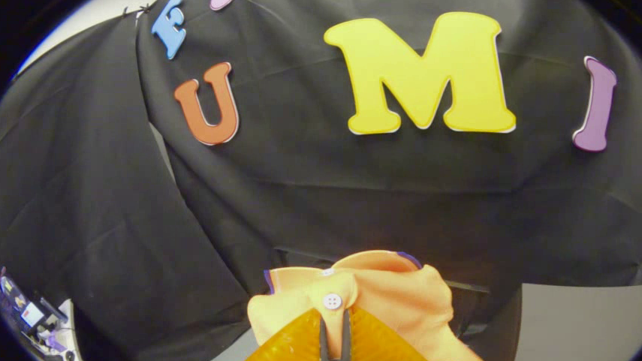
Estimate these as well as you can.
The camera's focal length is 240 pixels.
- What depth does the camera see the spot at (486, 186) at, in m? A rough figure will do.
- Roughly 0.47 m.
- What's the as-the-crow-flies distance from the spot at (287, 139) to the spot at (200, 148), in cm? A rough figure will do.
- Roughly 41 cm.
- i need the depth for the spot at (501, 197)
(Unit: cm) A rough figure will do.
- Roughly 46 cm.
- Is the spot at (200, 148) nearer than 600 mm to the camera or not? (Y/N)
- N.
